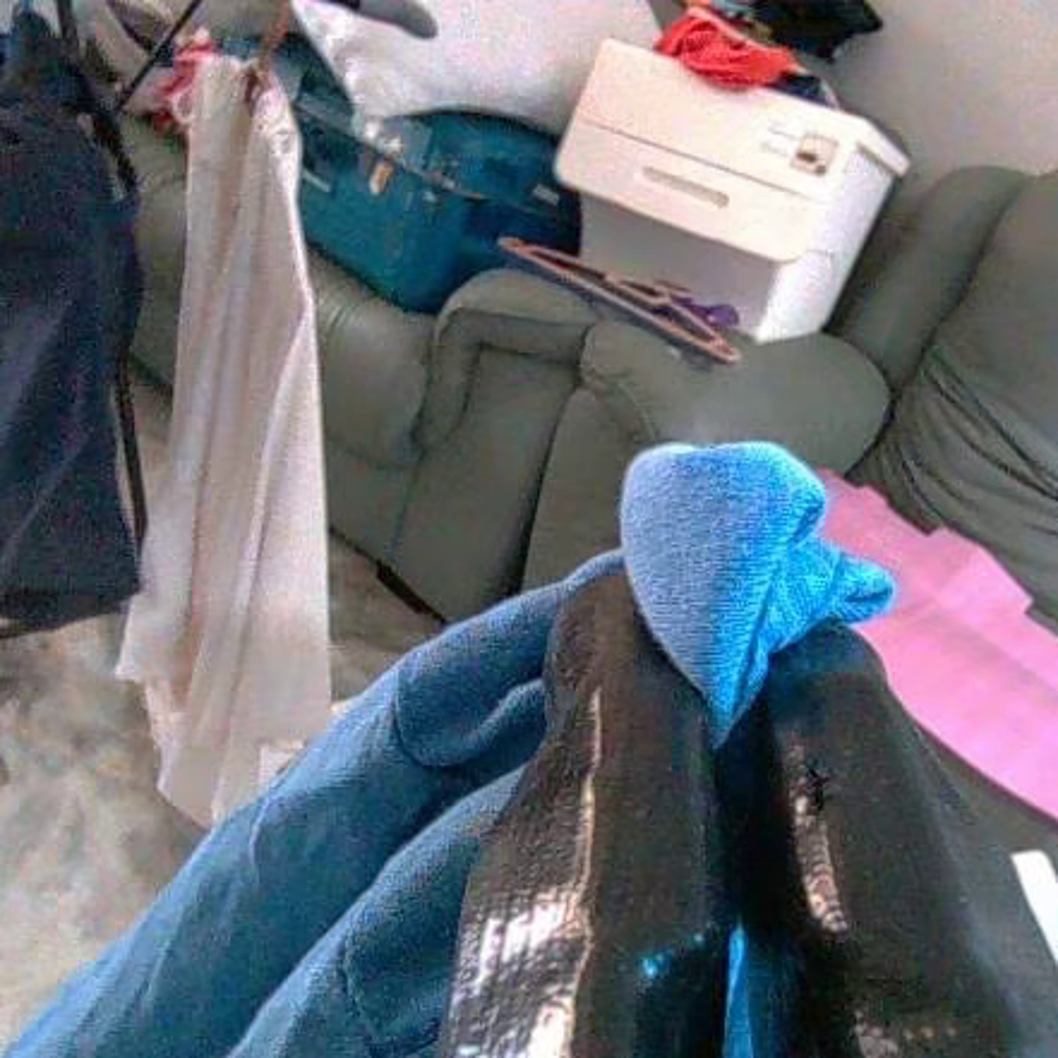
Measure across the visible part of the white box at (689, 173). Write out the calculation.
Physical size ≈ 44.2 cm
Endpoints: (569, 117), (860, 254)
Size in the image = √((860 - 569)² + (254 - 117)²) = 322 px
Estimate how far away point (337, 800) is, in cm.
12.5
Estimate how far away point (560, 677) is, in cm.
7.6
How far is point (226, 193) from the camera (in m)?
0.750
